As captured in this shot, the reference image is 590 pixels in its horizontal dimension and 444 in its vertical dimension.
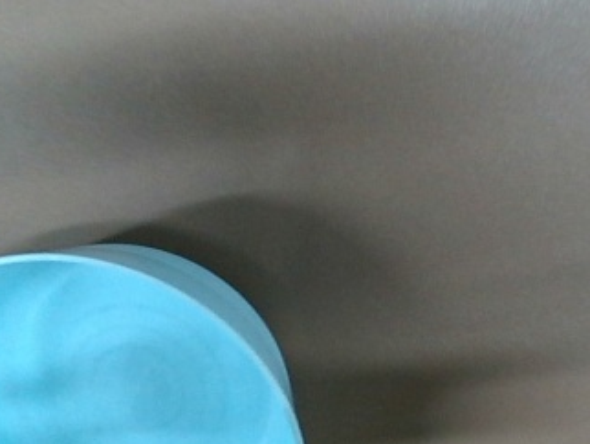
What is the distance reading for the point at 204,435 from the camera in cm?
22.9

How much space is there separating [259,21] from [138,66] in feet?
0.119

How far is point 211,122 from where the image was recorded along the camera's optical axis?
0.668 feet

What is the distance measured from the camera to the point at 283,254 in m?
0.212

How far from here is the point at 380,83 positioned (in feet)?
0.634

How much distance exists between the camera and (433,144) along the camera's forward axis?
195mm

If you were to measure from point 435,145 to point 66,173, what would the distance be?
4.20 inches

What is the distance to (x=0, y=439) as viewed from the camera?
232mm

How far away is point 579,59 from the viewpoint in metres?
0.183

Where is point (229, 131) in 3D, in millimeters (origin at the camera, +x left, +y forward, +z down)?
(18, 204, -25)

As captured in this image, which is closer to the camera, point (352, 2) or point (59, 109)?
point (352, 2)

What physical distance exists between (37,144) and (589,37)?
0.156 meters

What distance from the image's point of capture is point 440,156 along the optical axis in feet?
0.642

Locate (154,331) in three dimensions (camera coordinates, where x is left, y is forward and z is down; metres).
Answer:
(0.043, 0.223, 0.034)

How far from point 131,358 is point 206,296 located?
0.168ft

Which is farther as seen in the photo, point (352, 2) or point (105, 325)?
point (105, 325)

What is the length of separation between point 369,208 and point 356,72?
38 mm

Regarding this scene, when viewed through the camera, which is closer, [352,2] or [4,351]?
[352,2]

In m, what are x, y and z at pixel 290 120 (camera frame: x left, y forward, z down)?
(0.001, 0.200, -0.028)

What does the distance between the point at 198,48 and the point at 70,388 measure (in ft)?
0.379

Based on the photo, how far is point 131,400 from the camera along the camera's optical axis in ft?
0.756
